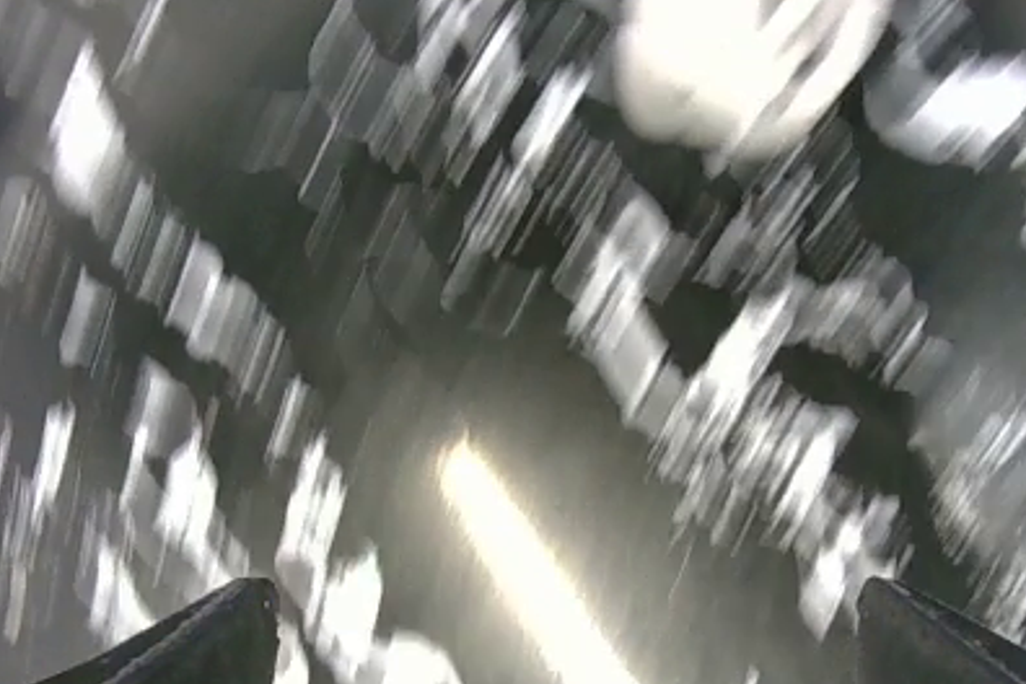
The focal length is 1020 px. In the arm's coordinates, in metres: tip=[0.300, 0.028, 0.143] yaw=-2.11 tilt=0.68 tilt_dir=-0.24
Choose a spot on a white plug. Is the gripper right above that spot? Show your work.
White plug: pixel (757, 9)
Going straight down, the gripper lands at: (683, 437)
Error right in the image: about 0.020 m
Error up in the image: about 0.099 m
Image right, in the arm's axes = (cos(yaw), sin(yaw)) = (cos(-2.11), sin(-2.11)) = (-0.513, -0.858)
Image up, in the arm's axes = (-sin(yaw), cos(yaw)) = (0.858, -0.513)
Move = error right * image right + error up * image up = 0.020 * (-0.513, -0.858) + 0.099 * (0.858, -0.513) = (0.075, -0.068) m
Goal = tip + move = (0.300, 0.028) + (0.075, -0.068) = (0.375, -0.040) m
Length of the move = sqrt(0.075^2 + (-0.068)^2) = 0.101 m
Lined up (within 0.02 m)? 0.101 >= 0.02, so no
